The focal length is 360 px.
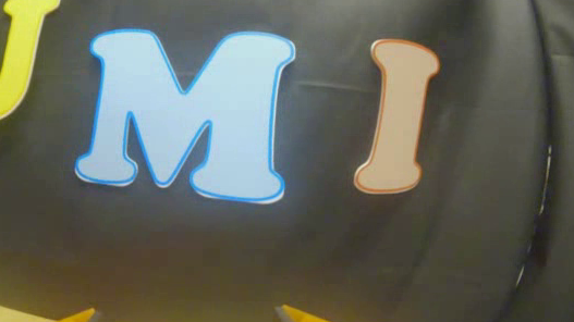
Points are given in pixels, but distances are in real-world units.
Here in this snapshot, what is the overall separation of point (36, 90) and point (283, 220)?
51.2 cm

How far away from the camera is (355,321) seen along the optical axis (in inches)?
25.41

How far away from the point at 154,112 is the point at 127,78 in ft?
0.268

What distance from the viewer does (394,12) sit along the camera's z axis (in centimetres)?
60.3

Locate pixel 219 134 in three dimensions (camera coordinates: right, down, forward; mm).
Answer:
(-104, -48, 537)

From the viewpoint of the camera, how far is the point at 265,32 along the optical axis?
0.561m

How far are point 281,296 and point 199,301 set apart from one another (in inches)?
5.96

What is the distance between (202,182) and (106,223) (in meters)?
0.190

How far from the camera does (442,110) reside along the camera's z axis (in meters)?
0.624

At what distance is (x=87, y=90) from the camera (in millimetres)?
510

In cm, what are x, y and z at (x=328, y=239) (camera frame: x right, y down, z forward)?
(7.8, 15.5, 60.3)

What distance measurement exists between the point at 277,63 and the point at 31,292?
0.690 metres

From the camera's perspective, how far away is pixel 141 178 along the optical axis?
527 mm

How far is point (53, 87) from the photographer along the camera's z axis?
49.7cm

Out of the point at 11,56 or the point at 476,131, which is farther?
the point at 476,131

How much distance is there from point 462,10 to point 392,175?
17.47 inches

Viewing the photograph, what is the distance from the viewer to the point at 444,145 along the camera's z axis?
62.8 cm

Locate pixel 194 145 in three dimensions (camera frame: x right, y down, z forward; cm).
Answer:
(-14.5, -2.8, 53.5)

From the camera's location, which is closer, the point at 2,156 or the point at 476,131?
the point at 2,156

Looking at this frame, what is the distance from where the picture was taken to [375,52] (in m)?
0.590
